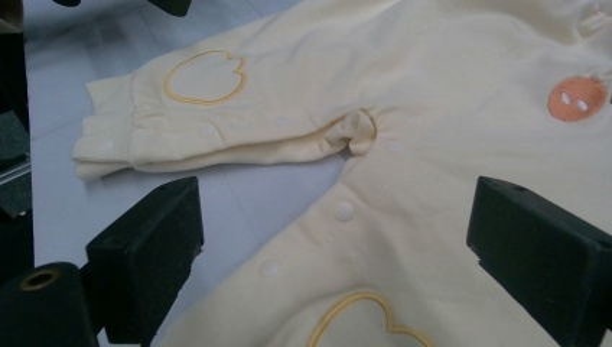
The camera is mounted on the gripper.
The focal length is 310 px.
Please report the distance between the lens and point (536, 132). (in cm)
16.9 cm
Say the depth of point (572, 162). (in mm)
154 mm
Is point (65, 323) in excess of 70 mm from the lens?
no
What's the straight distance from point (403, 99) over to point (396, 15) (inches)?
3.7 in
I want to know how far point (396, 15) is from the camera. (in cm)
24.0 cm
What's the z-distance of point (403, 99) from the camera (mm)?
188 mm
